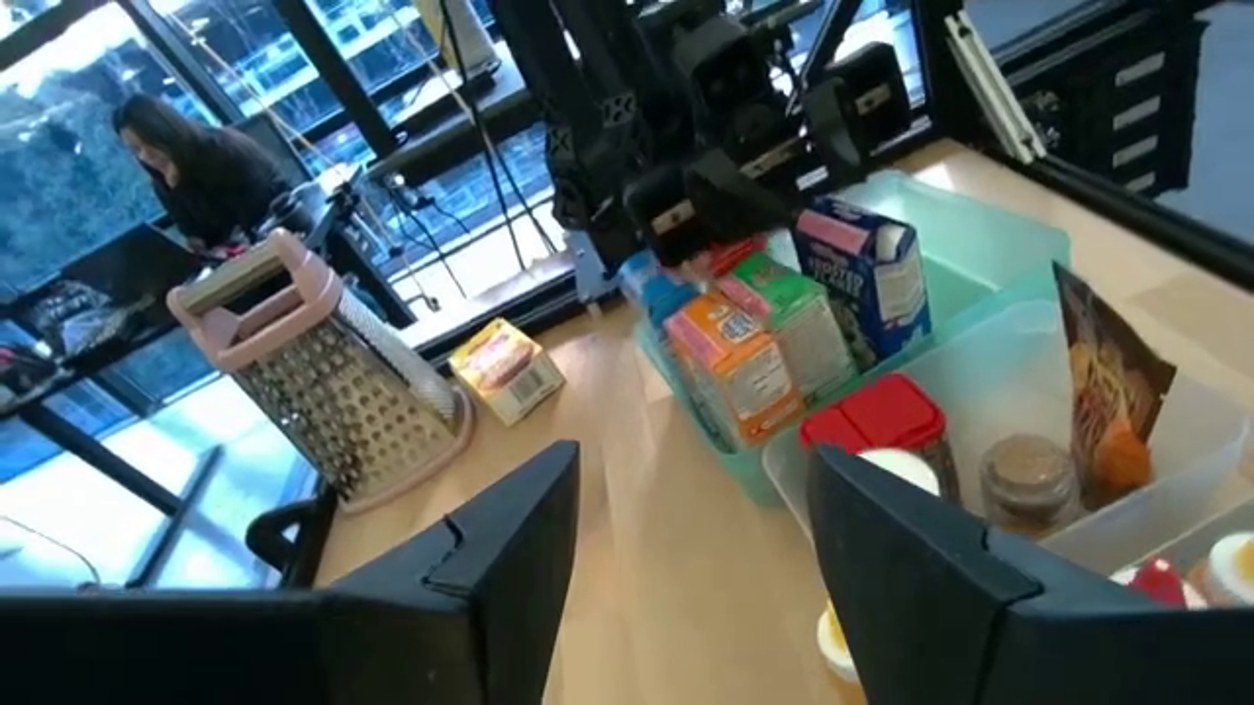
To set a cup down right next to the brown packet at (x=1121, y=373), which side of the image should it go on, right or left?
right
A sideways reach starts at the red lid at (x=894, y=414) and ends at the brown packet at (x=1121, y=373). Which image direction is that, left or right?
right
